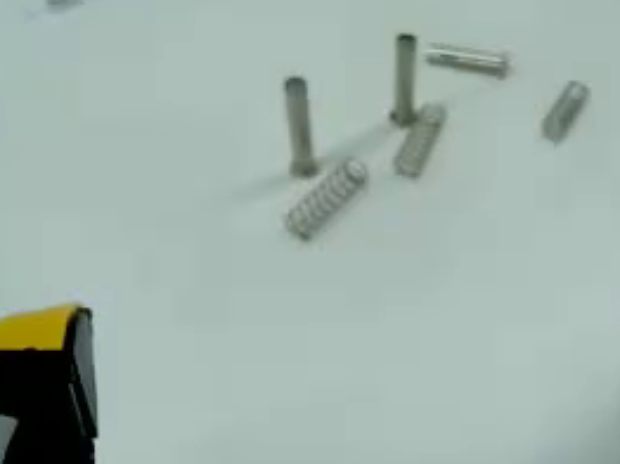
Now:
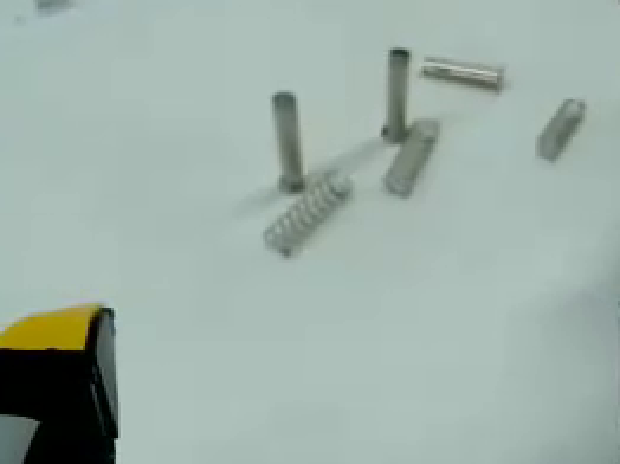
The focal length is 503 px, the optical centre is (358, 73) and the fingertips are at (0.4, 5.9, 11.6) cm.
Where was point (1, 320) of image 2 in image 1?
out of view
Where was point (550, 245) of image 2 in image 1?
[557, 229]
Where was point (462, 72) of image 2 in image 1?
[467, 58]
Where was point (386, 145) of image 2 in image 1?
[395, 129]
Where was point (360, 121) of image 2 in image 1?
[369, 107]
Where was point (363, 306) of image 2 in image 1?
[377, 288]
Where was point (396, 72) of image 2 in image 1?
[403, 57]
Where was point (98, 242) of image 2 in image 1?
[106, 234]
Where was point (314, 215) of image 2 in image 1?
[333, 201]
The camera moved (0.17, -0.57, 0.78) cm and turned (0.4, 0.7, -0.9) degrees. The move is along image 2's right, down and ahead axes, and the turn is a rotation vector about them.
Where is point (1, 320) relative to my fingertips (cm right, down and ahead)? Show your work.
Match in image 1: out of view, so can't triangulate
Depth ≈ 17.6 cm
Right of the camera ≈ -17.3 cm
Down from the camera ≈ 12.0 cm
From the fingertips = (right, down, depth) − fingertips = (-17.3, 12.0, 17.6) − (0.4, 5.9, 11.6) = (-17.7, 6.1, 6.0) cm
Between the fingers? no
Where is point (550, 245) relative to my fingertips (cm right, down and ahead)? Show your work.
Match in image 1: (557, 229)
Lens distortion: too large to triangulate
Depth ≈ 22.9 cm
Right of the camera ≈ 9.6 cm
Down from the camera ≈ 8.6 cm
From the fingertips = (right, down, depth) − fingertips = (9.6, 8.6, 22.9) − (0.4, 5.9, 11.6) = (9.2, 2.7, 11.3) cm
Between the fingers? no
